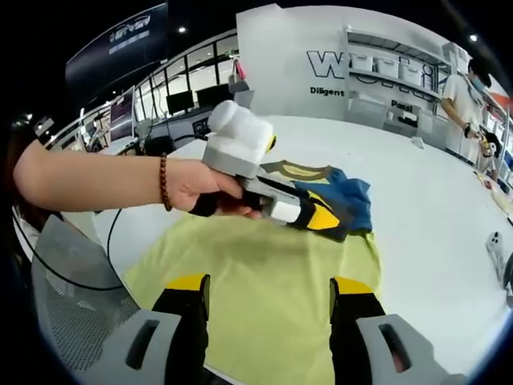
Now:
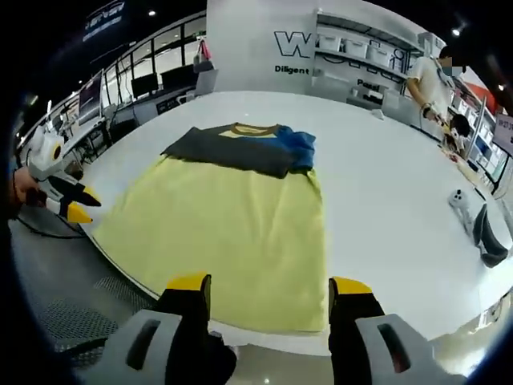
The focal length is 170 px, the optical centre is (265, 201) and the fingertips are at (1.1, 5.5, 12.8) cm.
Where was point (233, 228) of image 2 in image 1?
[291, 304]
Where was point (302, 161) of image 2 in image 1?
[360, 220]
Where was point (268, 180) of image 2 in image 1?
[326, 244]
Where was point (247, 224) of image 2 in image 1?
[305, 300]
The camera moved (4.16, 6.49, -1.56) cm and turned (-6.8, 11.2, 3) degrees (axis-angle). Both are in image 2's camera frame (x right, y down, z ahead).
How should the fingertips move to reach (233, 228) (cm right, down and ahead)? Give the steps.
In image 1: (291, 304)
Lens distortion: too large to triangulate
Depth by eye ≈ 20.6 cm
Right of the camera ≈ -4.0 cm
Down from the camera ≈ 3.4 cm
Offset = (right, down, depth) − fingertips = (-4.0, 3.4, 20.6) − (1.1, 5.5, 12.8) = (-5.1, -2.1, 7.8) cm
Would closing now pinch that exact spot? no
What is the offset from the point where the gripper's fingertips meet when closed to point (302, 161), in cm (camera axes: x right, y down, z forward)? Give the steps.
In image 1: (360, 220)
Lens distortion: too large to triangulate
Depth by eye ≈ 29.2 cm
Right of the camera ≈ 6.5 cm
Down from the camera ≈ -7.0 cm
Offset = (right, down, depth) − fingertips = (6.5, -7.0, 29.2) − (1.1, 5.5, 12.8) = (5.4, -12.5, 16.4) cm
Would closing now pinch that exact spot? no
